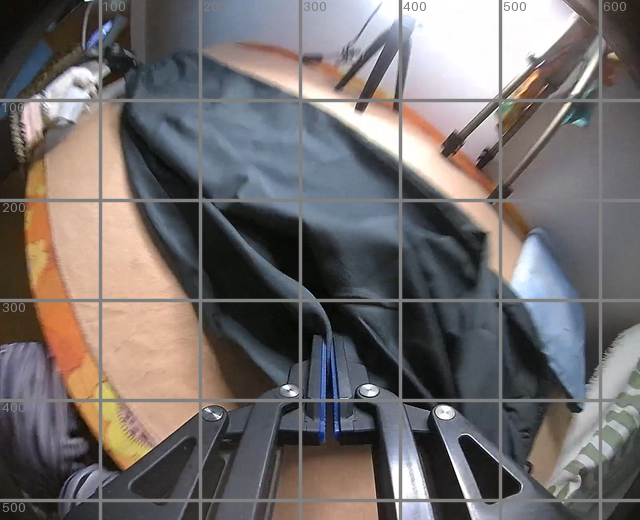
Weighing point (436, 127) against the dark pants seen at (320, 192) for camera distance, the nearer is the dark pants seen at (320, 192).
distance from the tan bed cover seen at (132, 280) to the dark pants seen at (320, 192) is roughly 0.184 m
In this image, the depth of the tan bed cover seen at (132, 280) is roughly 0.156 m.
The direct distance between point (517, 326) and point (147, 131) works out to 0.485 m.
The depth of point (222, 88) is 0.286 m.
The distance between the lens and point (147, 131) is 0.218 m.
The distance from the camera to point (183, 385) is 0.141 m.
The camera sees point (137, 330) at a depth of 0.144 m.
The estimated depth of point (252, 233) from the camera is 0.185 m.
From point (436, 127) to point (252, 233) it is 0.412 m.
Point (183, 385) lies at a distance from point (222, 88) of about 0.399 m.
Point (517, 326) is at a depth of 0.195 m.
